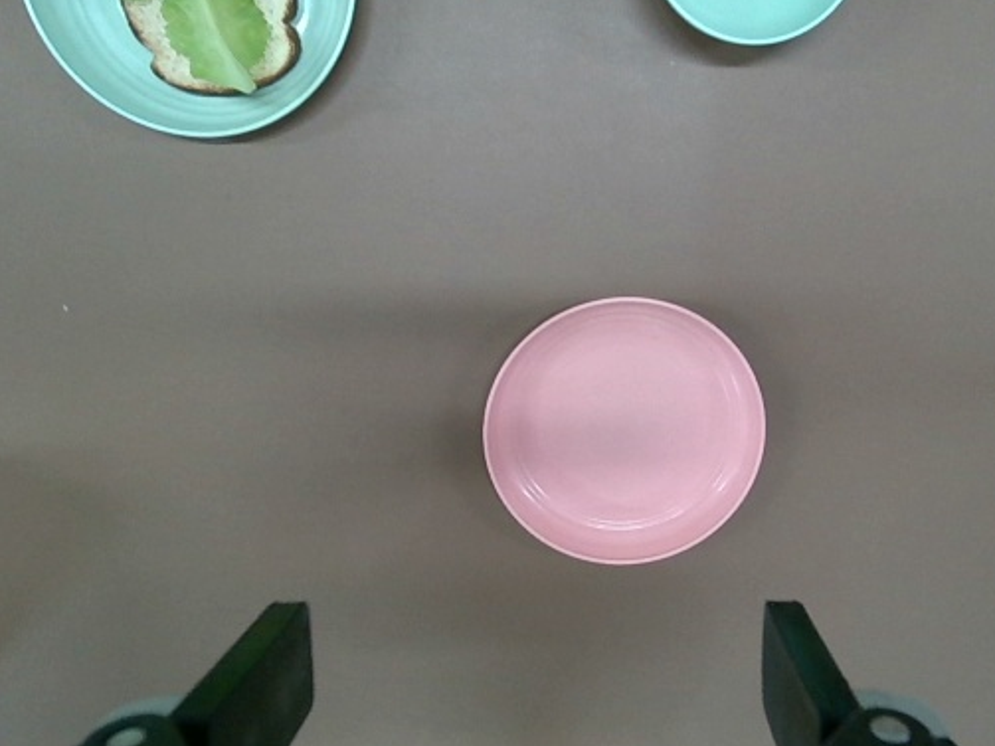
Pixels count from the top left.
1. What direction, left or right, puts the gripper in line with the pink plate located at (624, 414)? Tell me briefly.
Right, judging by the image.
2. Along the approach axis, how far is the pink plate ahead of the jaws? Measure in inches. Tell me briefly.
15.4 inches in the pointing direction.
